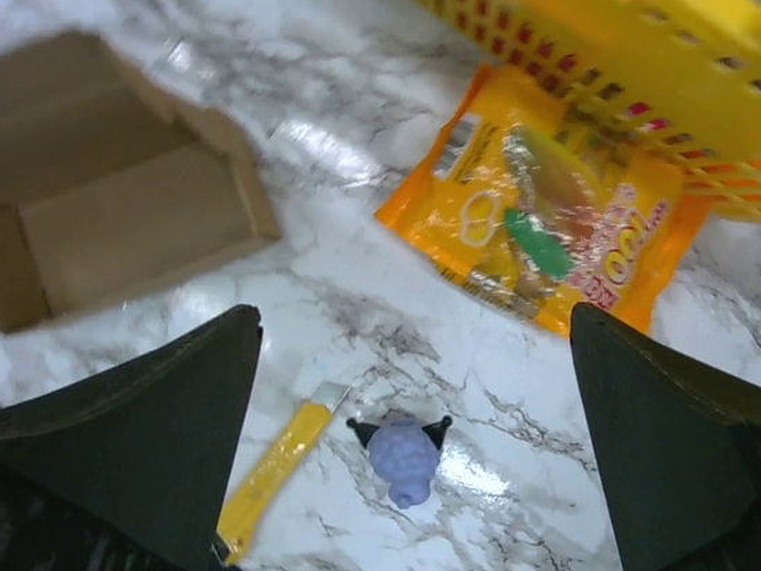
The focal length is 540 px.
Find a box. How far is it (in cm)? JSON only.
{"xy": [127, 191], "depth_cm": 39.5}
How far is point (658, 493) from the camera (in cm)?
9.1
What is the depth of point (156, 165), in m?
0.396
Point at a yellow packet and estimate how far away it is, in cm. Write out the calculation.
Position in the image: (544, 216)
Endpoints: (434, 145), (664, 285)
Span in the image = sqrt((664 - 434)**2 + (285 - 145)**2) = 269 px
Physical span ~ 17.5 cm
Distance = focal length * physical span / span in the image = 540 * 17.5 / 269 = 35.1 cm
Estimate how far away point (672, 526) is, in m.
0.087
